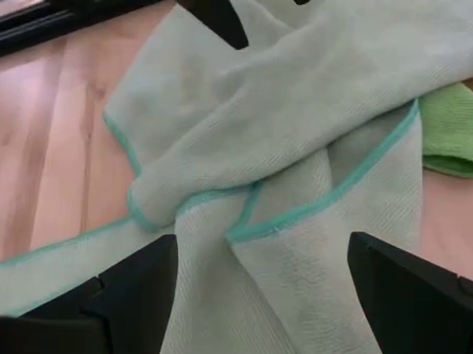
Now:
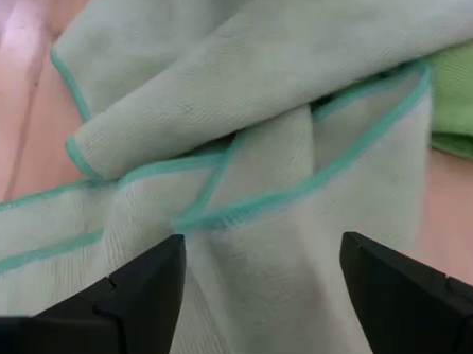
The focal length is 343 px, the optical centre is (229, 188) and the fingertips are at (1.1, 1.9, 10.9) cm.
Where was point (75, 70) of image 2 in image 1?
[127, 131]
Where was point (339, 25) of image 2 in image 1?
[341, 83]
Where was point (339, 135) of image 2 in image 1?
[350, 158]
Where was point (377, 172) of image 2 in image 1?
[381, 183]
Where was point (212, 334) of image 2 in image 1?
[266, 320]
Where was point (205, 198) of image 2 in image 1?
[246, 216]
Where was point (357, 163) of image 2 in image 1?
[365, 178]
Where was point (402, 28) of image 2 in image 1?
[394, 79]
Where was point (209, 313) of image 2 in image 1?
[266, 303]
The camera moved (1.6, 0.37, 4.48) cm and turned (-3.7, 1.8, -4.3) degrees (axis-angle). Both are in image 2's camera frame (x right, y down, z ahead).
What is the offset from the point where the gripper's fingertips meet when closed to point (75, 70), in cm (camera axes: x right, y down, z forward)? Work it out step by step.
In image 1: (127, 131)
Lens distortion: small
Without the rotation = (127, 131) rotated by (3.7, -1.8, 4.3) degrees = (119, 99)
Shift in x = 119 - 75 = 44 px
Pixels from centre = 119 - 229 = -110 px
Depth = (focal length · move right - pixels from centre · move ahead) / shift = (343 · 1.6 - (-110) · 4.48) / 44 = (548.8 - (-492.8)) / 44 = 1041.6 / 44 = 23.7 cm
Right of the camera = (x - centre x) · depth / focal length = (75 - 229) · 23.7 / 343 = -10.6 cm
Down from the camera = (y - centre y) · depth / focal length = (70 - 188) · 23.7 / 343 = -8.2 cm
From the fingertips = (right, down, depth) - fingertips = (-10.6, -8.2, 23.7) - (1.1, 1.9, 10.9) = (-11.7, -10.1, 12.8) cm
Between the fingers? no
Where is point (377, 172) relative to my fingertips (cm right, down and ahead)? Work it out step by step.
In image 1: (381, 183)
Lens distortion: small
Without the rotation = (381, 183) rotated by (3.7, -1.8, 4.3) degrees = (369, 172)
Shift in x = 369 - 377 = -8 px, too small to triangulate
Depth by eye ≈ 15.9 cm
Right of the camera = (x - centre x) · depth / focal length = (377 - 229) · 15.9 / 343 = 6.9 cm
Down from the camera = (y - centre y) · depth / focal length = (172 - 188) · 15.9 / 343 = -0.7 cm
From the fingertips = (right, down, depth) - fingertips = (6.9, -0.7, 15.9) - (1.1, 1.9, 10.9) = (5.8, -2.6, 5.0) cm
Between the fingers? no
